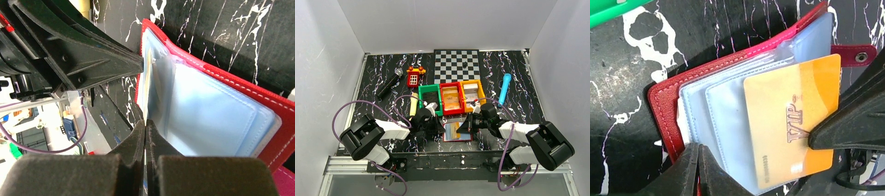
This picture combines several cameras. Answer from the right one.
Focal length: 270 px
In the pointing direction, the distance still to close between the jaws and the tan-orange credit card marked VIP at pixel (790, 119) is 16mm.
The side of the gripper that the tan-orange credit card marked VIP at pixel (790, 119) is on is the right.
